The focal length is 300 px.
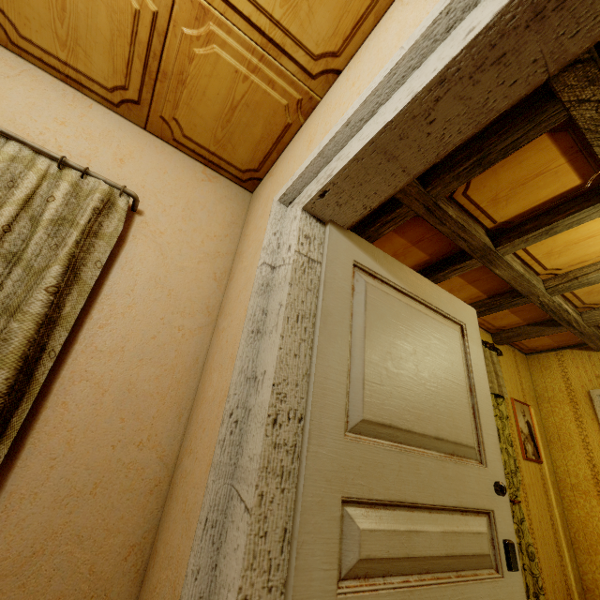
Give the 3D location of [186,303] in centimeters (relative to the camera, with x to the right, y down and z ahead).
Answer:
(-64, 2, 168)

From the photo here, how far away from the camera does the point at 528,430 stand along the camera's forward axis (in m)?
3.44

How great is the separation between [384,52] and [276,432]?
1399 millimetres

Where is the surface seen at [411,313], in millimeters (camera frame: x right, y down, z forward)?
(509, 62, 1375)

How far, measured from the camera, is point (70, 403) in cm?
126

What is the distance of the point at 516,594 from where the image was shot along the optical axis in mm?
1140

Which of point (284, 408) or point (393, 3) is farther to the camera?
point (393, 3)

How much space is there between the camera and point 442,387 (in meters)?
1.32

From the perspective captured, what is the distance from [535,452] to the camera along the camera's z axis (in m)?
3.37

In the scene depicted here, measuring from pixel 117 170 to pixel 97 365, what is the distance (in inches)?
43.5

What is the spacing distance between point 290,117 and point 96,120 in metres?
1.13

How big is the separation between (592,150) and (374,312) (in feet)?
4.95

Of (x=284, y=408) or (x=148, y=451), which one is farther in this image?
(x=148, y=451)

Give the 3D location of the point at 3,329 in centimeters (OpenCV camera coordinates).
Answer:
(-109, 11, 110)

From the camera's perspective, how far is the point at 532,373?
4.01 meters

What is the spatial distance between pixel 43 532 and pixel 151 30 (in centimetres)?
218

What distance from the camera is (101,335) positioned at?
140 centimetres

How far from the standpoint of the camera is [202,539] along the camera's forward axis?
31.2 inches

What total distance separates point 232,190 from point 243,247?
56 cm

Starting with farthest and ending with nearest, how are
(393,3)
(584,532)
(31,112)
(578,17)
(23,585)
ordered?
(584,532) → (31,112) → (393,3) → (23,585) → (578,17)

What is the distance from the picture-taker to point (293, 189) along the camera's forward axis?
4.31 feet

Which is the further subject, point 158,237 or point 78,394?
point 158,237

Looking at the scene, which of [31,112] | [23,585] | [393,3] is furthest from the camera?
[31,112]
